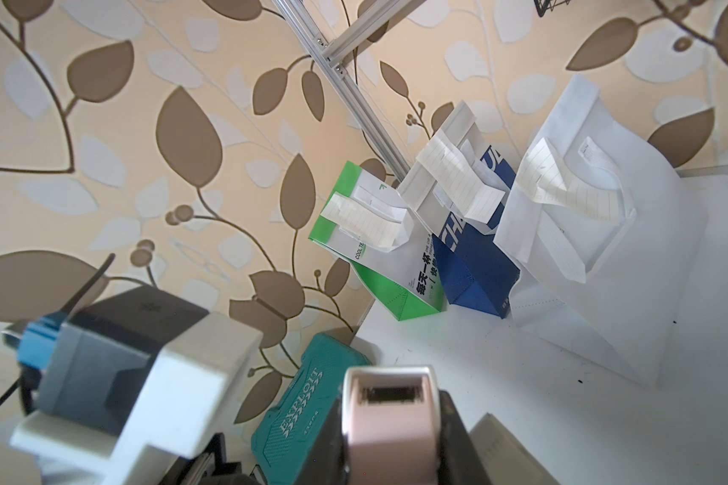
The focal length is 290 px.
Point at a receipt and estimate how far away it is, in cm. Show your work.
Location: (548, 183)
Edges: (523, 158), (608, 221)
Size in pixels = √((608 - 523)² + (221 - 158)²) = 106 px
Actual size ≈ 10.9 cm
Distance from the camera = focal length · actual size / size in pixels = 290 · 10.9 / 106 = 29.8 cm
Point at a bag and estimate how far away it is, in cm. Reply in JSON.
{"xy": [596, 298], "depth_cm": 29.2}
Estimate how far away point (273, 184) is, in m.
0.603
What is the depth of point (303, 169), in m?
0.641
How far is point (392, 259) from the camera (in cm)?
51.0
